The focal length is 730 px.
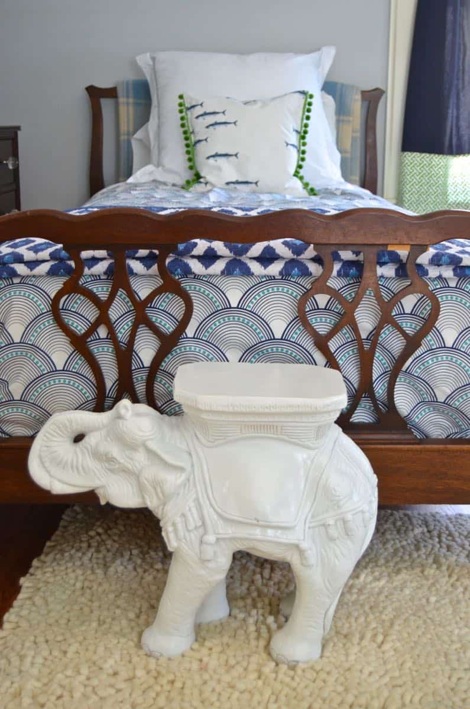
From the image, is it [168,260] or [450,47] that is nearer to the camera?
[168,260]

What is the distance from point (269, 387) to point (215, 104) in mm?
1721

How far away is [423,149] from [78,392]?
2.24 meters

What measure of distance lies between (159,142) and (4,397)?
1.69 m

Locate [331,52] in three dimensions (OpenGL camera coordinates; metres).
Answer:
(0.40, 1.24, -3.00)

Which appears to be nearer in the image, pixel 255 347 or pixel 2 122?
pixel 255 347

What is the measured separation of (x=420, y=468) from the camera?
1.33 m

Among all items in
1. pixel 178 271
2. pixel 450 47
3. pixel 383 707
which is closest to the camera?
pixel 383 707

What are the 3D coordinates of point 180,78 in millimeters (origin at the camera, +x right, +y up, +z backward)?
(-204, 1039, -2752)

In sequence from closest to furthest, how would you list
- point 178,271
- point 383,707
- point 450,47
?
1. point 383,707
2. point 178,271
3. point 450,47

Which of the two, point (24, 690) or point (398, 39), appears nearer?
point (24, 690)

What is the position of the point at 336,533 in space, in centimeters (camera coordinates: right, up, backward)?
(16, -28, -113)

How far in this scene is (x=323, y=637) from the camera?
124cm

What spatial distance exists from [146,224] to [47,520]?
83cm

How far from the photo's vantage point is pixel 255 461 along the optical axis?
3.67ft

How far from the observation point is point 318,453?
1.14m

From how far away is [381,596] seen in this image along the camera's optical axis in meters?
1.38

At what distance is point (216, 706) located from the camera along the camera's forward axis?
110 cm

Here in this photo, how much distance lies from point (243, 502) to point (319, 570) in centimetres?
17

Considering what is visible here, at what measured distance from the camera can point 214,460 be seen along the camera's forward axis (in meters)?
1.13

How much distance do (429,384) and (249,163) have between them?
1380mm

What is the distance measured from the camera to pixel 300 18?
3074 mm

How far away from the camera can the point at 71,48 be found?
3.09 metres
